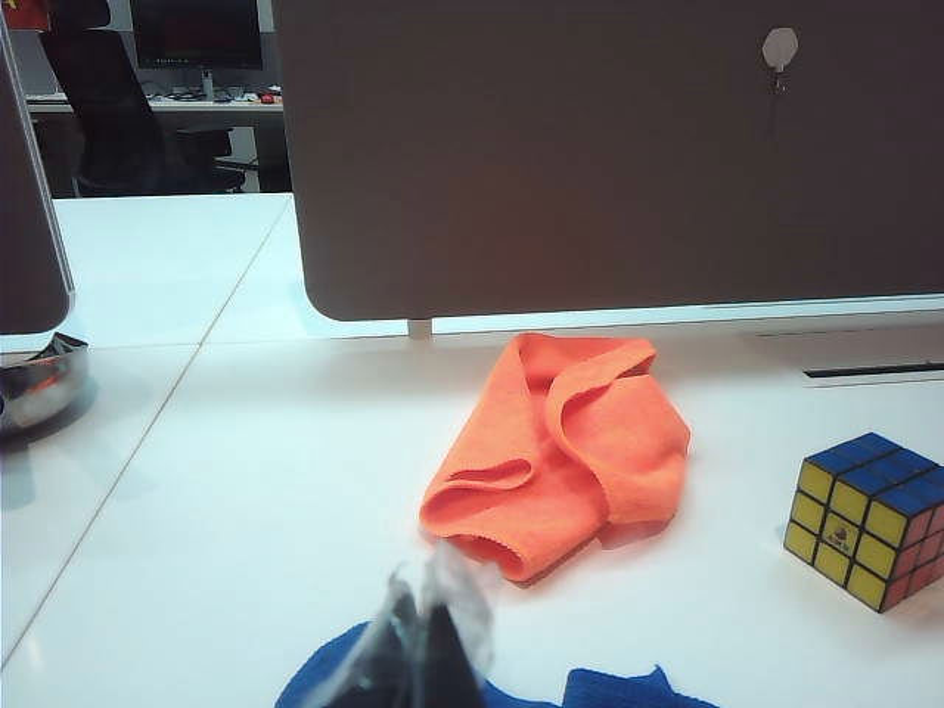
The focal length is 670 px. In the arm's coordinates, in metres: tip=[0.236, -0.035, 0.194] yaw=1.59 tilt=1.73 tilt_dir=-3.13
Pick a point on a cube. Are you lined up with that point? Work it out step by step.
Cube: pixel (865, 519)
Going straight down, the gripper lands: below the picture
Offset right in the picture ≈ 0.187 m
Offset up in the picture ≈ 0.204 m
Picture right, in the arm's axes = (cos(yaw), sin(yaw)) = (cos(1.59), sin(1.59)) = (-0.019, 1.000)
Picture up, in the arm's axes = (-sin(yaw), cos(yaw)) = (-1.000, -0.019)
Move = offset right × picture right + offset up × picture up = 0.187 × (-0.019, 1.000) + 0.204 × (-1.000, -0.019) = (-0.208, 0.183) m
New position = tip + move = (0.236, -0.035) + (-0.208, 0.183) = (0.028, 0.148) m
Distance to move = √((-0.208)² + 0.183²) = 0.277 m
Lined up (within 0.02 m)? 0.277 ≥ 0.02, so no
